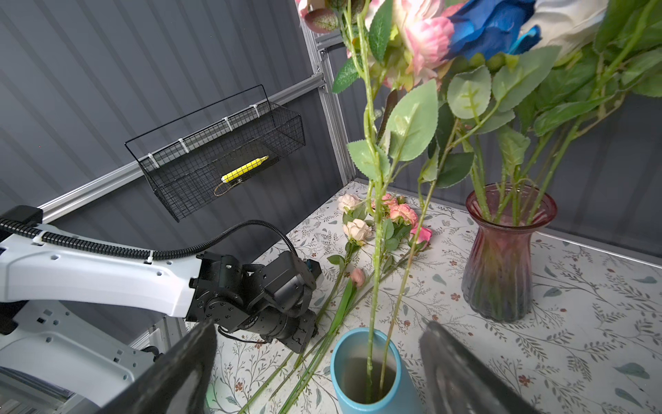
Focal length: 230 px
Operator: From fingertips to the dark blue rose at pixel (488, 22), what's the distance in millimeters?
Robot: Roughly 216 millimeters
Operator: Looking at this frame, how far are the fingertips from the vase at pixel (497, 270) in millimeters?
Robot: Roughly 372 millimeters
